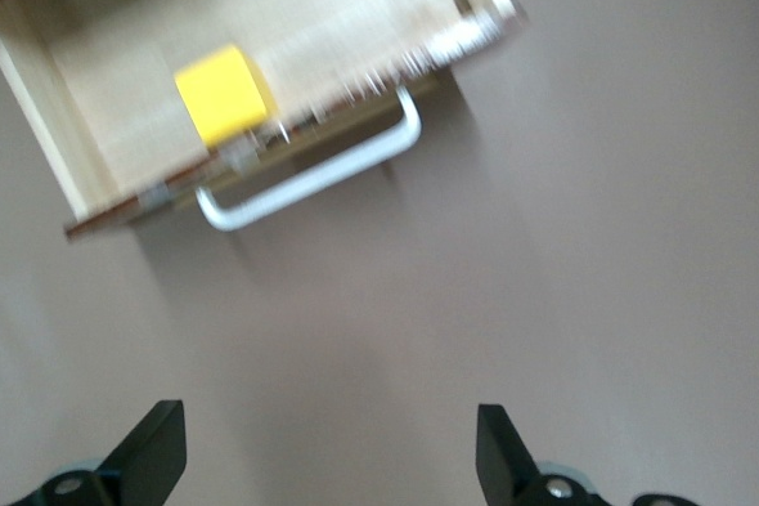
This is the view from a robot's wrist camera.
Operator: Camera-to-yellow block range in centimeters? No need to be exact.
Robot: 33cm.
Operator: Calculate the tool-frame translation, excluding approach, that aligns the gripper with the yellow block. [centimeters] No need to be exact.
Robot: Left: 8cm, up: 13cm.
